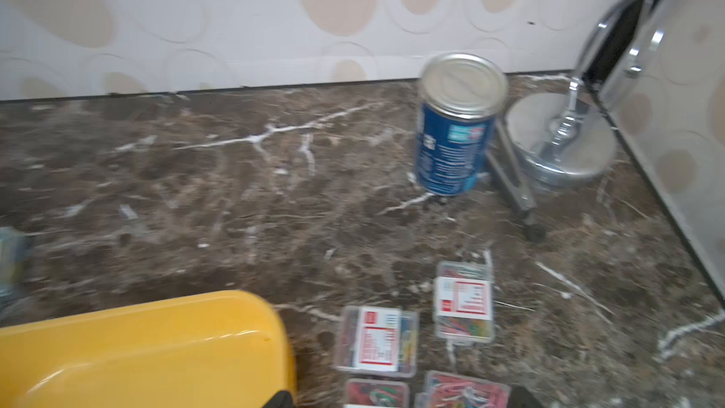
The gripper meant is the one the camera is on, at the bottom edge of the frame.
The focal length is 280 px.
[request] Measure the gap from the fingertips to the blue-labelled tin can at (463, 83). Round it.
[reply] approx. 0.27 meters
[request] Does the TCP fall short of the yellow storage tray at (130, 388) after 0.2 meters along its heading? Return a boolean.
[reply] false
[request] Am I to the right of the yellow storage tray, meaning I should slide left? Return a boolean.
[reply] true
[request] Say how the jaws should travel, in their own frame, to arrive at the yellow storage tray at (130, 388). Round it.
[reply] left by 0.23 meters, down by 0.12 meters, forward by 0.10 meters
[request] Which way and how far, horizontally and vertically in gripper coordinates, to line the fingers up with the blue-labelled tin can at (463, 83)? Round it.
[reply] right by 0.06 meters, up by 0.09 meters
